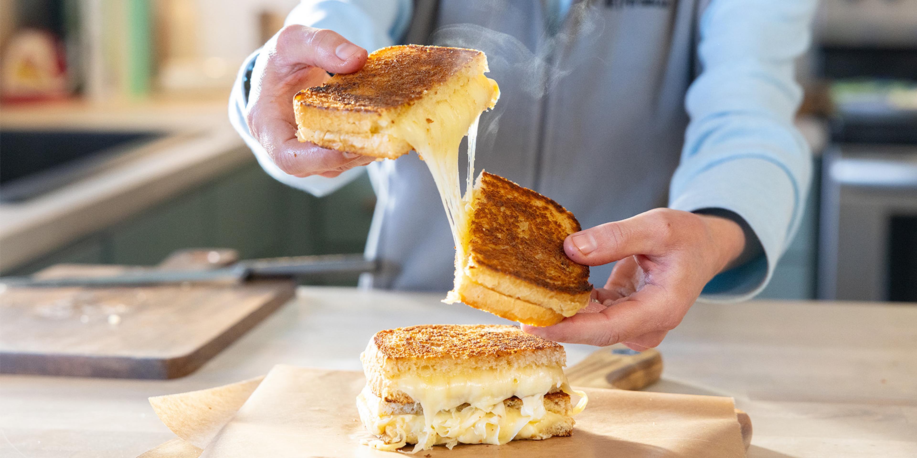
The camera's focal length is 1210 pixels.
Give an estimate of the overall length of the toasted bread slice near (396, 100). In m, please. Round it.
0.11m.
What is the maximum extent of the sandwich bottom half near (465, 421)? In m, please. Round it.
0.12m.
What's the depth to the toasted bread slice near (396, 100)? In m, please. Round it.
0.66m.
Where along the depth axis is the sandwich bottom half near (465, 421), counting from the camera? In m, please. Round it.
0.71m.
